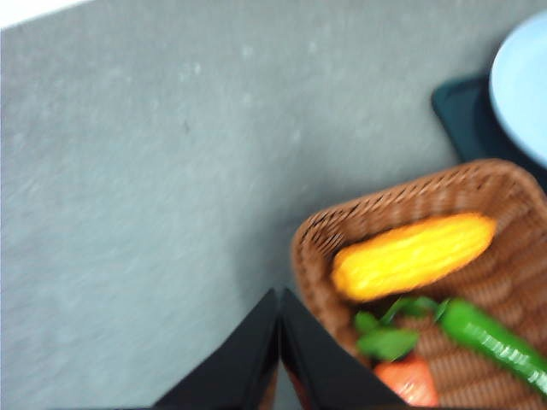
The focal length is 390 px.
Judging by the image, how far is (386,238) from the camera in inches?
12.23

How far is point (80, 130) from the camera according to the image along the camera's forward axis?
1.593 feet

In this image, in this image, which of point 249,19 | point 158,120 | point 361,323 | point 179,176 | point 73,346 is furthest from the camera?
point 249,19

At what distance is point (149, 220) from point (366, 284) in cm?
24.3

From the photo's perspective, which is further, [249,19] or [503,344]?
[249,19]

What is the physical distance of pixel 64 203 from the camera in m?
0.441

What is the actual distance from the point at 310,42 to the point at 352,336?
35.9cm

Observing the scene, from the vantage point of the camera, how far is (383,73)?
450 mm

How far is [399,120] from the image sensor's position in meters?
0.421

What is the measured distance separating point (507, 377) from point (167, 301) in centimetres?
29.6

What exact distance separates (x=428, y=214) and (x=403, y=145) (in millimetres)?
99

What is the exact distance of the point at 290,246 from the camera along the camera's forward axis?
1.244 ft

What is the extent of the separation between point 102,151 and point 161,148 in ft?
0.248

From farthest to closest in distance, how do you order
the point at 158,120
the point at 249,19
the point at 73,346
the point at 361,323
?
the point at 249,19
the point at 158,120
the point at 73,346
the point at 361,323

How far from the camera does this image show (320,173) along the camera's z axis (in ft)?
1.339

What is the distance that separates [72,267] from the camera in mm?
405

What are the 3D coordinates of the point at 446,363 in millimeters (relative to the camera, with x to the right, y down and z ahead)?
(127, 125, 307)

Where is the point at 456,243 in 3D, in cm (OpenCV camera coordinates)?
(13.3, 3.0, 30.2)

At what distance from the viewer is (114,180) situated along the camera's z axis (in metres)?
0.445

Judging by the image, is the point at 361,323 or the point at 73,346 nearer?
the point at 361,323

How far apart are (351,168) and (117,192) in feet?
0.854

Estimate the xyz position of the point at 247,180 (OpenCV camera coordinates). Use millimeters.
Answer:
(-40, -26, 418)

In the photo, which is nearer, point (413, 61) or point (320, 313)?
point (320, 313)
